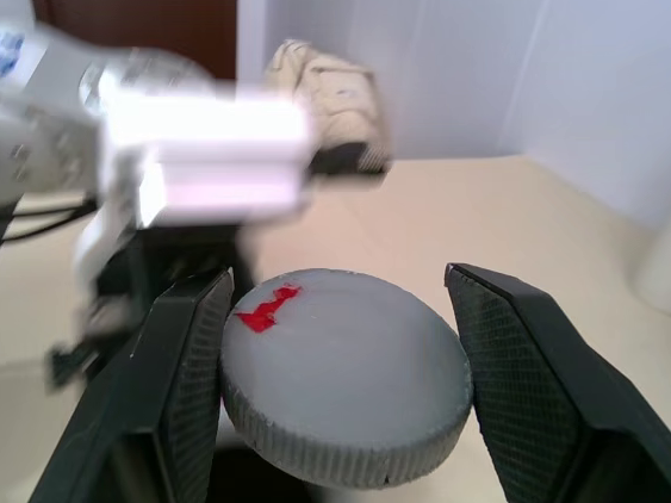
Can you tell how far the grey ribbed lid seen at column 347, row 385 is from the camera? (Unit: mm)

Roughly 84 mm

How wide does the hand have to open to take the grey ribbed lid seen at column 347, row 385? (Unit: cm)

Roughly 4.5 cm

